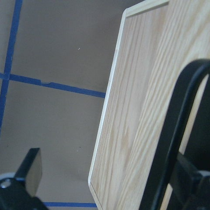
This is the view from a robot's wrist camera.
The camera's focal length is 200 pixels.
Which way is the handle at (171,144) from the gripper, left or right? right
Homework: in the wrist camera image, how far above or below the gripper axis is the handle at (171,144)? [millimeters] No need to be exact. 20 up
